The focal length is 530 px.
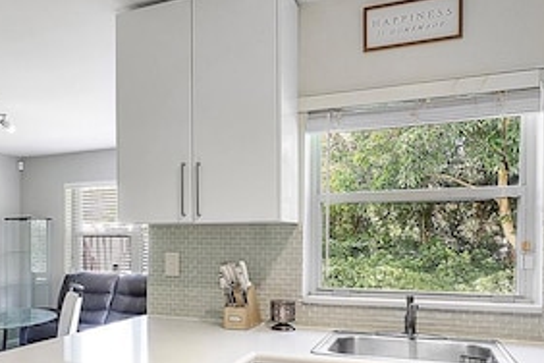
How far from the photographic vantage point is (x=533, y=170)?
7.67ft

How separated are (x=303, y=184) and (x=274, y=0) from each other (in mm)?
784

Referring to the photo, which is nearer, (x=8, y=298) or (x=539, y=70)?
(x=539, y=70)

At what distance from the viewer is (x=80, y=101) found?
3846 mm

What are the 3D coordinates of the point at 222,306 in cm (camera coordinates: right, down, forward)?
(-25, 61, 250)

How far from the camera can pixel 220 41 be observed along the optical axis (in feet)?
7.42

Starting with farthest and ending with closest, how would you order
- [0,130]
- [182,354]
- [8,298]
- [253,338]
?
[8,298]
[0,130]
[253,338]
[182,354]

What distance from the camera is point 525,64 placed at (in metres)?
2.32

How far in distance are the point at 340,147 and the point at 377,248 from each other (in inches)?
19.4

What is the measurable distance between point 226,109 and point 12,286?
461 centimetres

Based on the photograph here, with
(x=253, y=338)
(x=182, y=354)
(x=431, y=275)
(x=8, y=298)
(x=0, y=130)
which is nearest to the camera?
(x=182, y=354)

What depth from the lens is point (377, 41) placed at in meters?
2.47

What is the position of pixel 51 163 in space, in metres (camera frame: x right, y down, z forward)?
(-2.62, -0.22, 5.92)

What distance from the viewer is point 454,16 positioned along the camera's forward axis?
7.87 ft

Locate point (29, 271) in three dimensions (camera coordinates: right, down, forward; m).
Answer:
(-2.80, 1.02, 5.60)

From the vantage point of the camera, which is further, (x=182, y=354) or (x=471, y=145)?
(x=471, y=145)

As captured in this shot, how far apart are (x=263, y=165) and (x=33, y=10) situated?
4.24 feet

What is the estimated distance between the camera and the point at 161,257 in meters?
2.64

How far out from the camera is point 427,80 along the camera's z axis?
7.89ft

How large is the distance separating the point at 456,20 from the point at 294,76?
0.65 meters

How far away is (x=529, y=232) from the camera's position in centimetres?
231

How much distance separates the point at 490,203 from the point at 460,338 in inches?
22.9
